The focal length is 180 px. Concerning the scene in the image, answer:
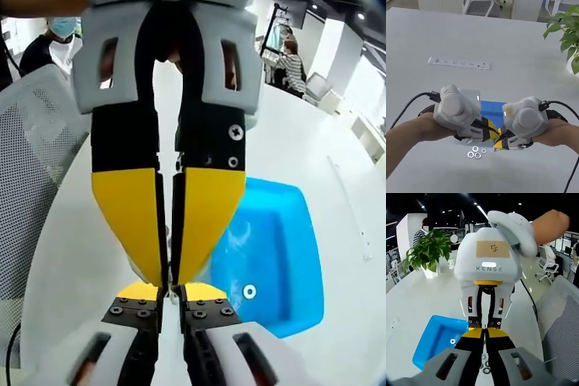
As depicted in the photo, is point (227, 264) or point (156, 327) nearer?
point (156, 327)

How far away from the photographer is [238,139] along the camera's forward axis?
5.8 centimetres

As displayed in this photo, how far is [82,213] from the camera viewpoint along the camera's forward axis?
7.41 inches

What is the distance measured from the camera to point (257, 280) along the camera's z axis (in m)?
0.18

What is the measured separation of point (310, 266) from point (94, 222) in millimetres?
255

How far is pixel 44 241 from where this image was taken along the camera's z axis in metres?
0.15

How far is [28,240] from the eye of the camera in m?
0.16

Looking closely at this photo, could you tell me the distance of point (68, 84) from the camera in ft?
0.70

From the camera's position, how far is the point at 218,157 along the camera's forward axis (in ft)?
0.19

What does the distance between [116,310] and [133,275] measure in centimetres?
10.8

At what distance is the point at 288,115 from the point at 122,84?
1.910ft

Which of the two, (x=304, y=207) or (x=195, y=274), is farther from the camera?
(x=304, y=207)

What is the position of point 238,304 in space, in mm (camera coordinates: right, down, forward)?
(51, 117, 160)

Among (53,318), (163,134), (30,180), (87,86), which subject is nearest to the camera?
(87,86)

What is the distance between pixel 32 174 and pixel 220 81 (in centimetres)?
27.0

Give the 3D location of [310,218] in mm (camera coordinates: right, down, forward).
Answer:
(141, 29, 179)

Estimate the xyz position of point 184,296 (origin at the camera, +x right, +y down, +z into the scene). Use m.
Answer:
(-0.003, 0.055, 0.084)

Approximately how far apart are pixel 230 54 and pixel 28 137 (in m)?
0.28

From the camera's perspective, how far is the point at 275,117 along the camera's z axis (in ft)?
1.43

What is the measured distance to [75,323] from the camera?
4.54 inches

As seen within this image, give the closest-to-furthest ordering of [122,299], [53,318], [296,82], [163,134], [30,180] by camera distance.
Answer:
[122,299] → [53,318] → [30,180] → [163,134] → [296,82]

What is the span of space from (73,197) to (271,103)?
602 millimetres

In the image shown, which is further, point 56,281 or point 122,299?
point 56,281
